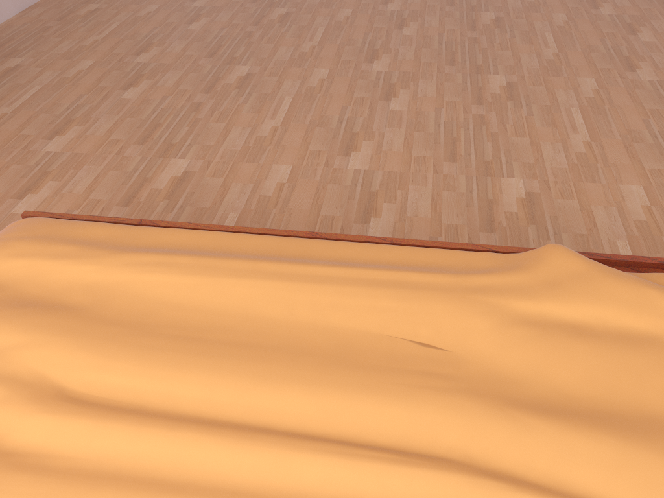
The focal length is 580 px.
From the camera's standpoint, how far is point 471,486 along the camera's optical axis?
2.41ft

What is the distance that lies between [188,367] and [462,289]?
49cm

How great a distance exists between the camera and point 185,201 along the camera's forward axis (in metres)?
1.83

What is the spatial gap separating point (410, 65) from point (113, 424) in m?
2.18

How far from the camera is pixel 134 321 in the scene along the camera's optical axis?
39.2 inches

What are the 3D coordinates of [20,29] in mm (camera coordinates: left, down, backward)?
(1684, -1186, -3108)

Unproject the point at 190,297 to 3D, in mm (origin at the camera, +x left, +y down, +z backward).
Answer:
(255, 89, -1041)

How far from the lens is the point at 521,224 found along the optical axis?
169 centimetres

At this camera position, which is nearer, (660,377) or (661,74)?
(660,377)

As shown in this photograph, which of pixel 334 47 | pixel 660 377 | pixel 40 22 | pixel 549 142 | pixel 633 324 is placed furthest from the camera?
pixel 40 22

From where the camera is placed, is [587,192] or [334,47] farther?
[334,47]

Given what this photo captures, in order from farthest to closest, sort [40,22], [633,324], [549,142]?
[40,22] > [549,142] > [633,324]

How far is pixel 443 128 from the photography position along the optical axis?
84.4 inches

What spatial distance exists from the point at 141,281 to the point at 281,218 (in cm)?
72

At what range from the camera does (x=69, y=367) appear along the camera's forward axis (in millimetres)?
909

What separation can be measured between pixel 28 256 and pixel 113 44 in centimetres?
212

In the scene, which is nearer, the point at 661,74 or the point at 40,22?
the point at 661,74

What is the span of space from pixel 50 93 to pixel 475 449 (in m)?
2.39

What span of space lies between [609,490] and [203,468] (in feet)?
1.73

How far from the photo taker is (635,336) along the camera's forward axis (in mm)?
949

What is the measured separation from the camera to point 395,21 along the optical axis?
3025 mm

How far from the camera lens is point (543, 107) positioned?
2.24 m

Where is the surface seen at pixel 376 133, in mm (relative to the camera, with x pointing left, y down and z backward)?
(-164, -425, -2126)
